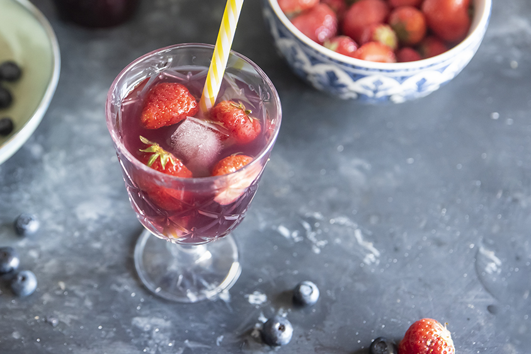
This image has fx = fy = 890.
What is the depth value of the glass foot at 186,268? 49.1 centimeters
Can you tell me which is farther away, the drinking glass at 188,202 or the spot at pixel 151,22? the spot at pixel 151,22
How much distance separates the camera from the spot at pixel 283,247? 49.2 centimeters
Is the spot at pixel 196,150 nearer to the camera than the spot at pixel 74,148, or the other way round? the spot at pixel 196,150
